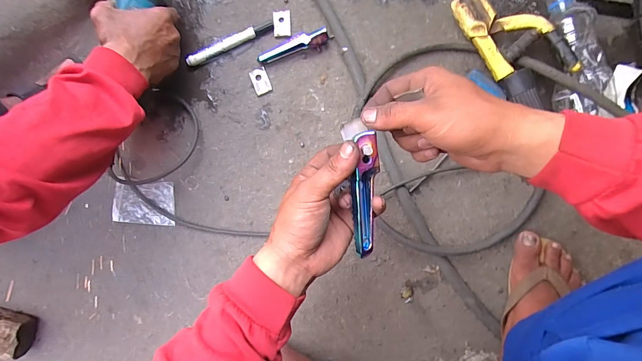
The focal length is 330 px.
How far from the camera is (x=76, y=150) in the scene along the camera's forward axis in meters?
0.322

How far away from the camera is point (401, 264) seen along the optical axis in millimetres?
499

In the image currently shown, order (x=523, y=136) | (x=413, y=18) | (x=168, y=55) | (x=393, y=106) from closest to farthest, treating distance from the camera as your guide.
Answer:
1. (x=523, y=136)
2. (x=393, y=106)
3. (x=168, y=55)
4. (x=413, y=18)

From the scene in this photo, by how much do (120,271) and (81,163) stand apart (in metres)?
0.253

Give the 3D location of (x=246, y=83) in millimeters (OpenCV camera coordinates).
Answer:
(-112, -146, 500)

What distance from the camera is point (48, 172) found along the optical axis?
0.294m

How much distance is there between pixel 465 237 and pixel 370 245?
0.254m

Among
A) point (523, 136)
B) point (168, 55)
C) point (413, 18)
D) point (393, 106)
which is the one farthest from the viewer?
point (413, 18)

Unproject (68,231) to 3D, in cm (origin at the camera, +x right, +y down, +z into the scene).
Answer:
(-38.7, 7.9, 51.1)

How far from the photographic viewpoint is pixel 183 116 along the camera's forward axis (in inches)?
20.00

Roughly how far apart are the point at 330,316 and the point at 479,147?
0.367m

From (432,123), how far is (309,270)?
6.08 inches

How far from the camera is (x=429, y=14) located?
476 mm

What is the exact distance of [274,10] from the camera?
490 millimetres

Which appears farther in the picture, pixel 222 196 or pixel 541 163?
pixel 222 196

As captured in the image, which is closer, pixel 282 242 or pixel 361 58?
pixel 282 242

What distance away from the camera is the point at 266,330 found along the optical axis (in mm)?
268

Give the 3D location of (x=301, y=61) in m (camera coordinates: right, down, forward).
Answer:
(-0.029, -0.176, 0.492)

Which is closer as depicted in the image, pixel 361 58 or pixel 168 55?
pixel 168 55

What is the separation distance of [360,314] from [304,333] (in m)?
0.091

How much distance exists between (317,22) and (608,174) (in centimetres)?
40.5

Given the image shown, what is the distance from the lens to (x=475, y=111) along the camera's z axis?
0.234 m

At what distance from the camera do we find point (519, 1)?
0.465 meters
